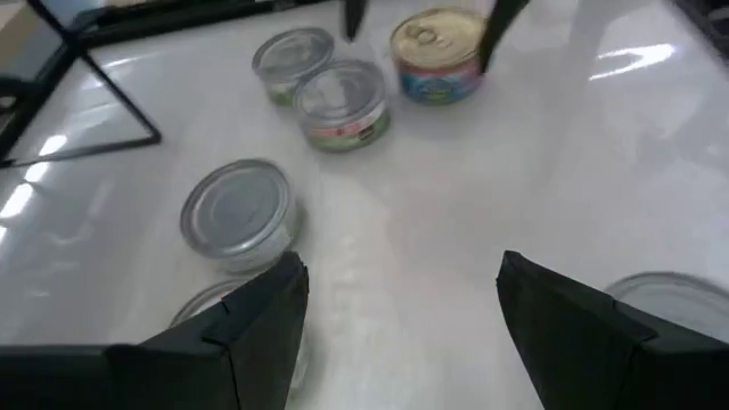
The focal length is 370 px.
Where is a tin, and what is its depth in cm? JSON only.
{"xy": [340, 101], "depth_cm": 31.2}
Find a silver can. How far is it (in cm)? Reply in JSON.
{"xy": [239, 216], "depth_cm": 26.4}
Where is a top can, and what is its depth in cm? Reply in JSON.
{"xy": [436, 38], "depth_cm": 32.1}
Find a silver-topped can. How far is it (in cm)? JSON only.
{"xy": [297, 50], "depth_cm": 36.4}
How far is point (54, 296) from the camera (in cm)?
29.5
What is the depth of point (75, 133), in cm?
41.6
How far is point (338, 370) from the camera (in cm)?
22.5
